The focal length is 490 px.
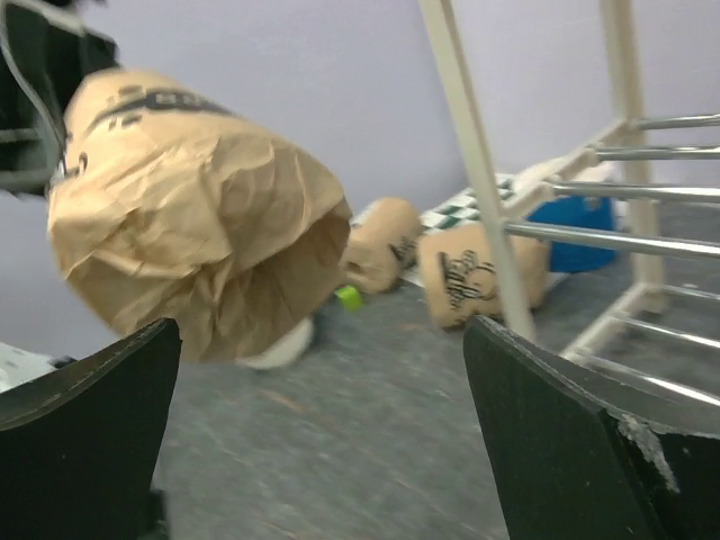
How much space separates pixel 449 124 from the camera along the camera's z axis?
0.96 metres

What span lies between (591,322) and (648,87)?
0.34 metres

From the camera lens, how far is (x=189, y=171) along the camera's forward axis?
142 millimetres

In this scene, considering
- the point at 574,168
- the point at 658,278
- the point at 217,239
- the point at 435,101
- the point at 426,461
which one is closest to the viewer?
the point at 217,239

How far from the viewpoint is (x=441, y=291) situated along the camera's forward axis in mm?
525

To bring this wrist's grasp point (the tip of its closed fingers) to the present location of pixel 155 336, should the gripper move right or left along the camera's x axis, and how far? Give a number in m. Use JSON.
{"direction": "left", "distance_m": 0.042}

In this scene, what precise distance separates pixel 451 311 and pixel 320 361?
18.0 centimetres

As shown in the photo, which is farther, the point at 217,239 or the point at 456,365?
the point at 456,365

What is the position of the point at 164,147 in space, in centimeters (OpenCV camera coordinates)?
(-6.2, -3.8, 14.9)

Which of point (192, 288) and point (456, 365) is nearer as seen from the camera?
point (192, 288)

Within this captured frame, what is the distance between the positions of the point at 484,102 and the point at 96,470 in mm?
919

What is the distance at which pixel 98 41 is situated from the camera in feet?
0.90

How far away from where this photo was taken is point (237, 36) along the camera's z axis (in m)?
0.75

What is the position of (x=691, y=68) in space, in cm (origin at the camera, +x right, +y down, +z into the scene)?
(38.1, -23.3, 58.5)

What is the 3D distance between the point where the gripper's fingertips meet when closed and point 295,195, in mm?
47

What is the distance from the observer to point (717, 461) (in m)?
0.06

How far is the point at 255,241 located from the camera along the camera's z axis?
15.6 cm

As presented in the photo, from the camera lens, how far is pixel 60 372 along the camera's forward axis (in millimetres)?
93

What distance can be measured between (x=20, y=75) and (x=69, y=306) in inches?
23.91

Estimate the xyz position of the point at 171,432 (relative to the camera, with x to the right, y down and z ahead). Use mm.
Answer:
(-234, 202, 585)

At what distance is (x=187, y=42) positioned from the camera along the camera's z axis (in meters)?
0.72

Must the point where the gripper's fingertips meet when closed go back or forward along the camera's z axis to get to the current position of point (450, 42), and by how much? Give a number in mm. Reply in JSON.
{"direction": "forward", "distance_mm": 131}

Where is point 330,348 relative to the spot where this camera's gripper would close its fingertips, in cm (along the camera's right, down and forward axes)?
(-2.7, 8.3, 47.6)

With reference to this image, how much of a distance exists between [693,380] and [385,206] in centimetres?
42.0

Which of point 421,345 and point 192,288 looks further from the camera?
point 421,345

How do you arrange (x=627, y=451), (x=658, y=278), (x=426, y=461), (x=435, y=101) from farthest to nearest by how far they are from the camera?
(x=435, y=101) > (x=658, y=278) > (x=426, y=461) > (x=627, y=451)

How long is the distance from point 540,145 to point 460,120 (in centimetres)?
59.8
